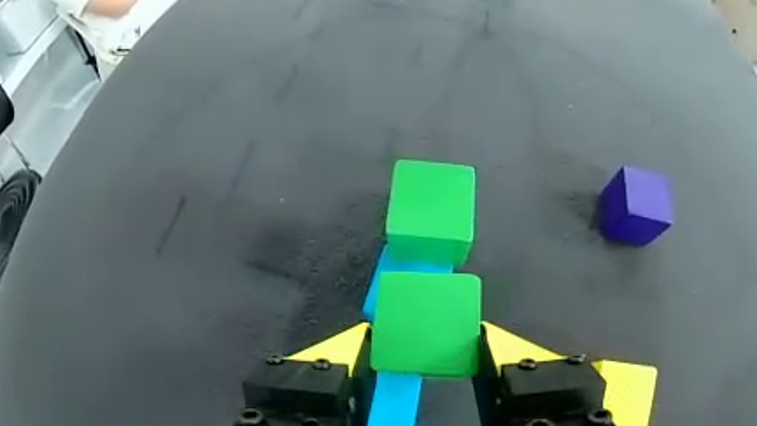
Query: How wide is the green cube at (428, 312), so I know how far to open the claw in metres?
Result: 0.031
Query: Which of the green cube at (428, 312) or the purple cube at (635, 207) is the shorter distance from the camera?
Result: green cube
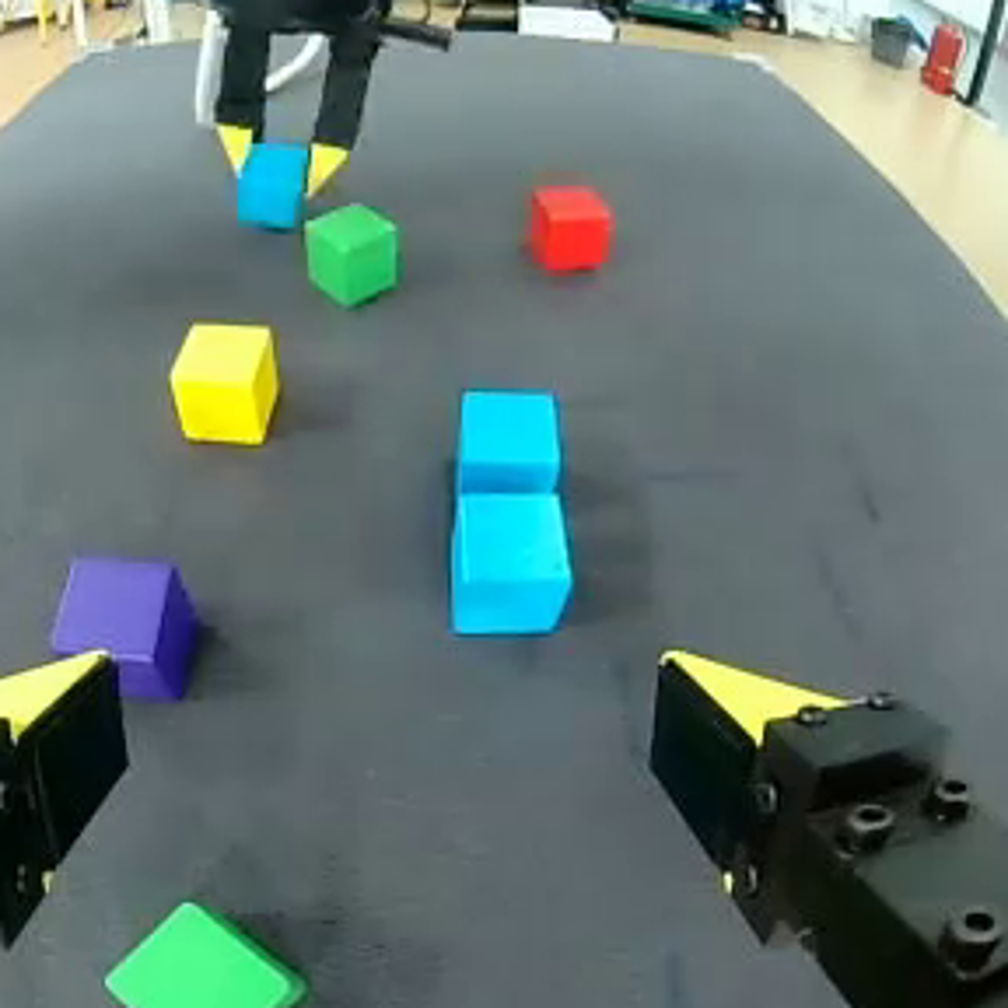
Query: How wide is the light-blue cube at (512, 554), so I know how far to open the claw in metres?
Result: 0.032
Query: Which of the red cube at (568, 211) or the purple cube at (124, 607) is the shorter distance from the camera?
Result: purple cube
